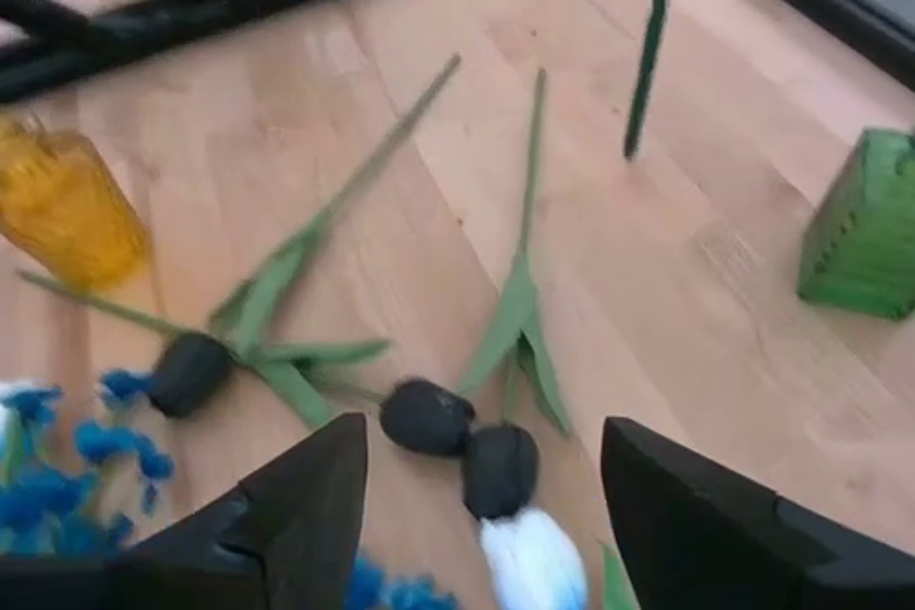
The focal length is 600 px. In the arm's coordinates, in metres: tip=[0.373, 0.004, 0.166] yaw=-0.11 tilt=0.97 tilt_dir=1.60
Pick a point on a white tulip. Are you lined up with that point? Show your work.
White tulip: at (531, 568)
Going straight down, the gripper lands at: (534, 589)
Offset right in the picture ≈ 0.000 m
Offset up in the picture ≈ 0.007 m
Picture right, in the arm's axes = (cos(yaw), sin(yaw)) = (cos(-0.11), sin(-0.11)) = (0.994, -0.110)
Picture up, in the arm's axes = (-sin(yaw), cos(yaw)) = (0.110, 0.994)
Move = offset right * picture right + offset up * picture up = 0.000 * (0.994, -0.110) + 0.007 * (0.110, 0.994) = (0.001, 0.007) m
Target = tip + move = (0.373, 0.004) + (0.001, 0.007) = (0.374, 0.011) m
Distance to move = sqrt(0.001^2 + 0.007^2) = 0.007 m
Lined up (within 0.02 m)? 0.007 < 0.02, so yes
